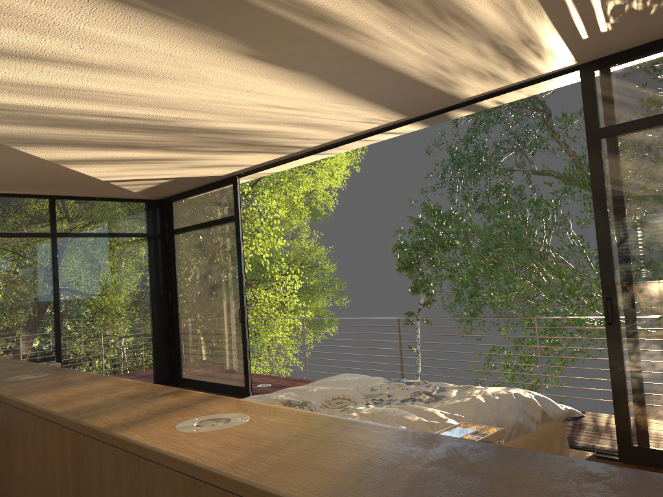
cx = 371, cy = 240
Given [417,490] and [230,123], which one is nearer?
[417,490]

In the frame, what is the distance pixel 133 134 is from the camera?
327 cm

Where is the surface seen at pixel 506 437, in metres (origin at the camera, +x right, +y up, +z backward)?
(0.59, -0.87, -2.52)

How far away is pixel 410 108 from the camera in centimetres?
413

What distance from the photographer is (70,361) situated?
680 centimetres

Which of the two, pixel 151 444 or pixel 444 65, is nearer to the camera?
pixel 151 444

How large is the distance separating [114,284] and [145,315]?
0.57m

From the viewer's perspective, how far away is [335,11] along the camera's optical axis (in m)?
1.91

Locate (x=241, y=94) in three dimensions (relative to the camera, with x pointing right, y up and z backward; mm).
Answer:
(-640, 714, -2814)

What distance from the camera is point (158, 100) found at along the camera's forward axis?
2640 mm

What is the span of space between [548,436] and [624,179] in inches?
64.7

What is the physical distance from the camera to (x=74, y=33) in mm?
1699

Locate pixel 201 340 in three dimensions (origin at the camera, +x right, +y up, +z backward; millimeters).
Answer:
(-2098, -1245, -7064)

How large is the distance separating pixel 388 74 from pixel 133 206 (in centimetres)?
560

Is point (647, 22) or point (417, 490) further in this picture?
point (647, 22)

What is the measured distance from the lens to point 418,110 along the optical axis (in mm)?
4308

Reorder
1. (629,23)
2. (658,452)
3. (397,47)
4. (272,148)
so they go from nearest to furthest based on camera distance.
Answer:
(397,47)
(629,23)
(658,452)
(272,148)

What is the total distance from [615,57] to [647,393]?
2025mm

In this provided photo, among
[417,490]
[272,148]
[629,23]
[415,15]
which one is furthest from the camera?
[272,148]

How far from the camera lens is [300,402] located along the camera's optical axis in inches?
118

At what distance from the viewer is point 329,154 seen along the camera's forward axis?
20.5 feet

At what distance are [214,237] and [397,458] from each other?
632 cm

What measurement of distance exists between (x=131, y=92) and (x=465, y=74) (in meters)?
1.82
